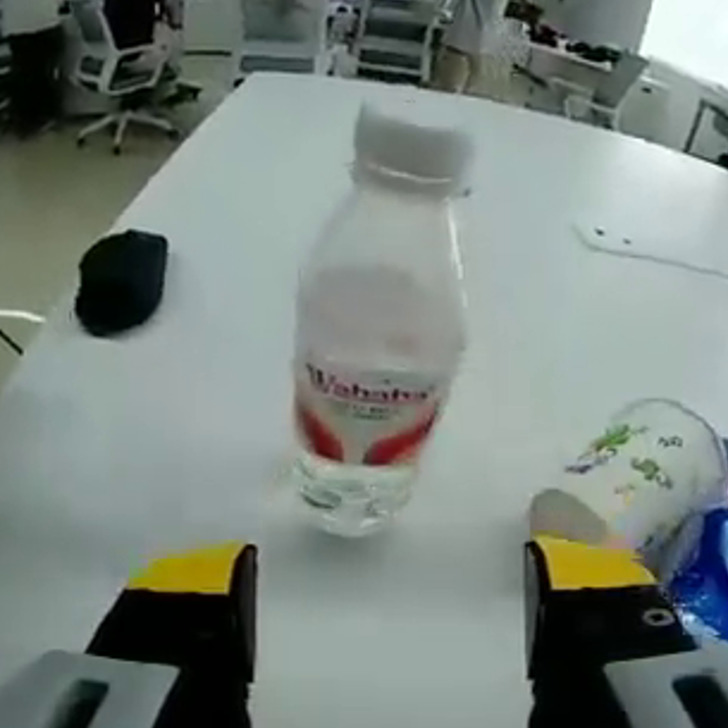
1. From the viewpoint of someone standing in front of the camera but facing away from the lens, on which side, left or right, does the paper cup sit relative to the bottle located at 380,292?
right
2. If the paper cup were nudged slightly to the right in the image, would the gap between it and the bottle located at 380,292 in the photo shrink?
no
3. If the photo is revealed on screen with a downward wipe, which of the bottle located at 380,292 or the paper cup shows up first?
the bottle
